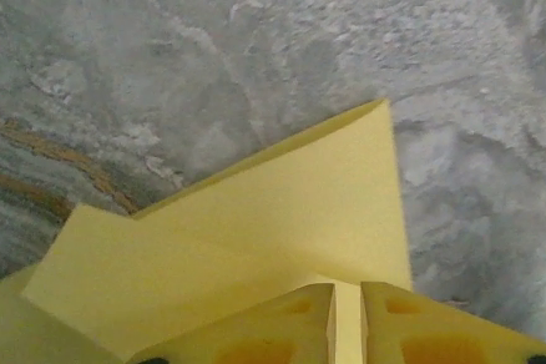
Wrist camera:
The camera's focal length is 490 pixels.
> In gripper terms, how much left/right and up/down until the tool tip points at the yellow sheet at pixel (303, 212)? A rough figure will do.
Translate 1 cm left and 1 cm up.
